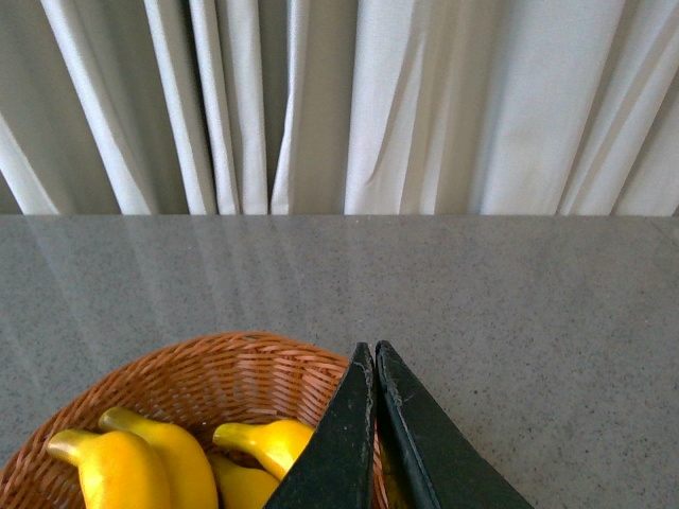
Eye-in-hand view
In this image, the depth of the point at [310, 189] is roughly 57.0 cm.
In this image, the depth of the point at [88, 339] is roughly 39.6 cm.
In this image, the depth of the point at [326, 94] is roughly 49.4 cm.
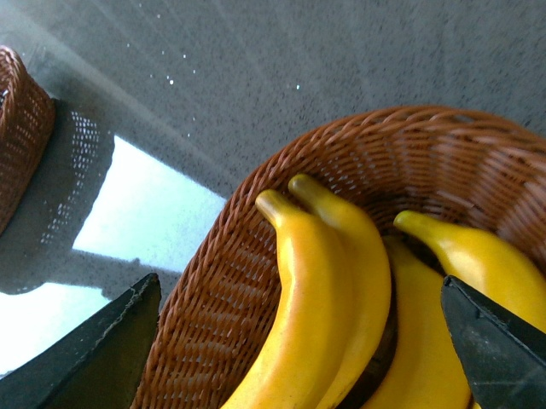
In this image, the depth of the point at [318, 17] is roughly 34.0 cm.
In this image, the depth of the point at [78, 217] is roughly 39.8 cm.
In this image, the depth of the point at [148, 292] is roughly 8.8 cm.
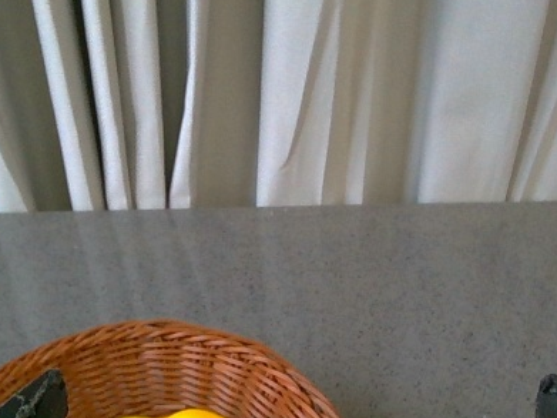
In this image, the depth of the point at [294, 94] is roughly 57.4 cm.
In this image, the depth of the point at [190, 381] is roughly 36.5 cm.
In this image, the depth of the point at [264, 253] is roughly 57.8 cm.
